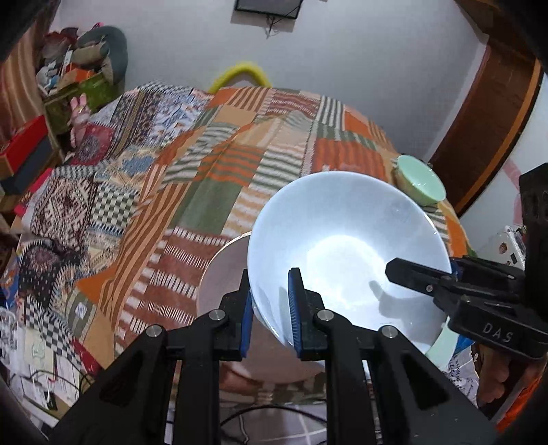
Estimate depth: the pale pink plate at column 223, row 274. Give it in mm. -> 201
Estimate depth: the large white bowl at column 346, row 246. Give it in mm. -> 163
Estimate depth: the patchwork blanket at column 212, row 178. Give it in mm. -> 337
Estimate depth: the point at column 114, row 233. Give it in mm. -> 392
Estimate depth: the point at column 352, row 280. Give it in mm. -> 153
Estimate depth: the point at column 425, row 92. Give it in mm. -> 1327
